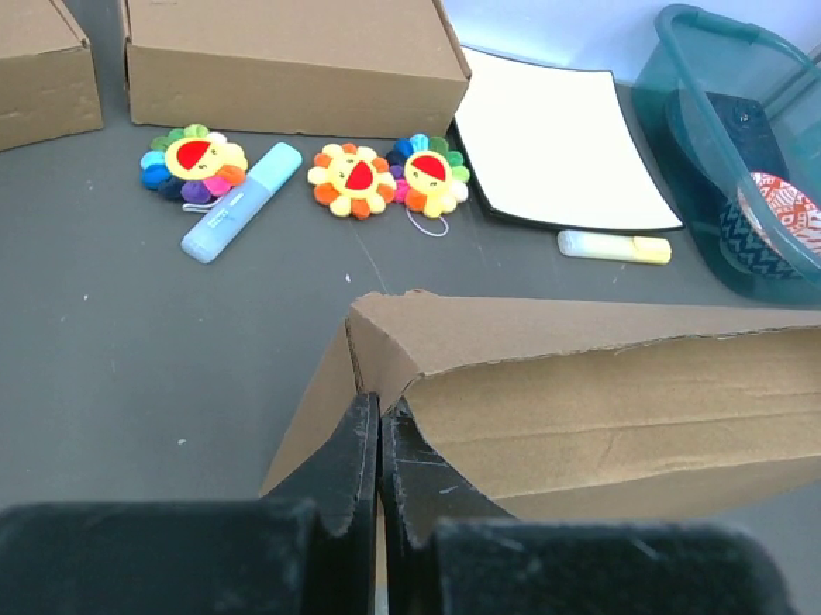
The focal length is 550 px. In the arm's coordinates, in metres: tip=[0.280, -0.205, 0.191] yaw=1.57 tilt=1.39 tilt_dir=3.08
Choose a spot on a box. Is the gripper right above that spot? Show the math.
Box: at (6, 64)
Where the gripper would land: (381, 409)
Offset right in the image ≈ -0.187 m
Offset up in the image ≈ 0.234 m
Image right, in the arm's axes = (cos(yaw), sin(yaw)) = (cos(1.57), sin(1.57)) = (0.001, 1.000)
Image up, in the arm's axes = (-sin(yaw), cos(yaw)) = (-1.000, 0.001)
Move = offset right · image right + offset up · image up = -0.187 · (0.001, 1.000) + 0.234 · (-1.000, 0.001) = (-0.234, -0.187) m
Goal = tip + move = (0.280, -0.205) + (-0.234, -0.187) = (0.046, -0.392) m
Length of the move = √((-0.234)² + (-0.187)²) = 0.300 m
Lined up (within 0.02 m)? 0.300 ≥ 0.02, so no
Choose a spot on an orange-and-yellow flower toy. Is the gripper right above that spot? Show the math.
Orange-and-yellow flower toy: at (352, 182)
Where the gripper would land: (381, 409)
Offset right in the image ≈ 0.032 m, ignoring height (the point only appears left of the landing spot because of the viewpoint)
Offset up in the image ≈ 0.247 m
Image right, in the arm's axes = (cos(yaw), sin(yaw)) = (cos(1.57), sin(1.57)) = (0.001, 1.000)
Image up, in the arm's axes = (-sin(yaw), cos(yaw)) = (-1.000, 0.001)
Move = offset right · image right + offset up · image up = 0.032 · (0.001, 1.000) + 0.247 · (-1.000, 0.001) = (-0.247, 0.032) m
Goal = tip + move = (0.280, -0.205) + (-0.247, 0.032) = (0.033, -0.173) m
Length of the move = √((-0.247)² + 0.032²) = 0.249 m
Lined up (within 0.02 m)? 0.249 ≥ 0.02, so no
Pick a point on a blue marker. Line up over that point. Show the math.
Blue marker: at (231, 214)
Where the gripper would land: (381, 409)
Offset right in the image ≈ -0.050 m
Offset up in the image ≈ 0.196 m
Image right, in the arm's axes = (cos(yaw), sin(yaw)) = (cos(1.57), sin(1.57)) = (0.001, 1.000)
Image up, in the arm's axes = (-sin(yaw), cos(yaw)) = (-1.000, 0.001)
Move = offset right · image right + offset up · image up = -0.050 · (0.001, 1.000) + 0.196 · (-1.000, 0.001) = (-0.196, -0.050) m
Goal = tip + move = (0.280, -0.205) + (-0.196, -0.050) = (0.084, -0.255) m
Length of the move = √((-0.196)² + (-0.050)²) = 0.202 m
Lined up already (within 0.02 m)? 0.202 ≥ 0.02, so no
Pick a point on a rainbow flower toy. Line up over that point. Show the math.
Rainbow flower toy: at (190, 165)
Where the gripper would land: (381, 409)
Offset right in the image ≈ -0.082 m
Offset up in the image ≈ 0.229 m
Image right, in the arm's axes = (cos(yaw), sin(yaw)) = (cos(1.57), sin(1.57)) = (0.001, 1.000)
Image up, in the arm's axes = (-sin(yaw), cos(yaw)) = (-1.000, 0.001)
Move = offset right · image right + offset up · image up = -0.082 · (0.001, 1.000) + 0.229 · (-1.000, 0.001) = (-0.229, -0.082) m
Goal = tip + move = (0.280, -0.205) + (-0.229, -0.082) = (0.051, -0.287) m
Length of the move = √((-0.229)² + (-0.082)²) = 0.243 m
Lined up already (within 0.02 m)? 0.243 ≥ 0.02, so no
